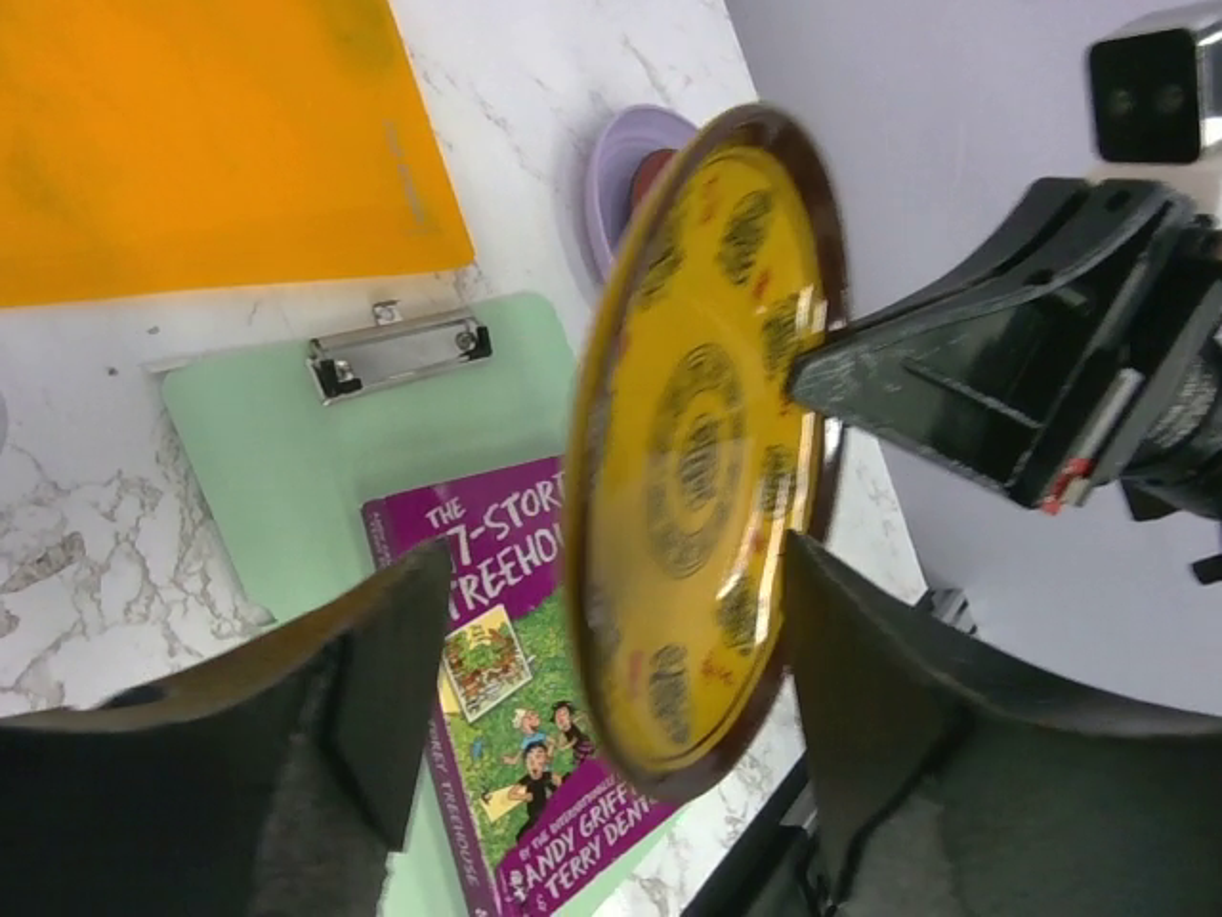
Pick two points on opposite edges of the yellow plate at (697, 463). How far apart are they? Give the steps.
True span ≈ 14.3 cm
Edges: (648, 790), (761, 108)
Apparent span = sqrt((761 - 648)^2 + (790 - 108)^2) = 691 px
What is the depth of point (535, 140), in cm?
45.9
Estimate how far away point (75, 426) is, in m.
0.259
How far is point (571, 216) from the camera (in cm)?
47.0
